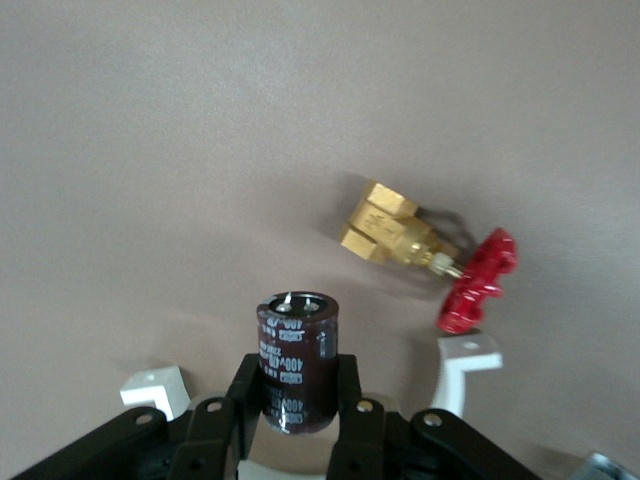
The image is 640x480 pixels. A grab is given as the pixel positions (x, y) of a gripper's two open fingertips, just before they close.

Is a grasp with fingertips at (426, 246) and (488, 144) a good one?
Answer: No

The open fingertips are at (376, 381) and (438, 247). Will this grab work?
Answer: No

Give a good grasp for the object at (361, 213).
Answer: [[406, 339], [511, 185]]

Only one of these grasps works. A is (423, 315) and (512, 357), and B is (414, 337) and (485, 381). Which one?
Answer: B

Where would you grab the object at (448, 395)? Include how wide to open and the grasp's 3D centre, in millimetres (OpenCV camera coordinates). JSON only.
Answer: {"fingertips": [[416, 340], [481, 380]], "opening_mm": 41, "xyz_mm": [67, 61, 205]}

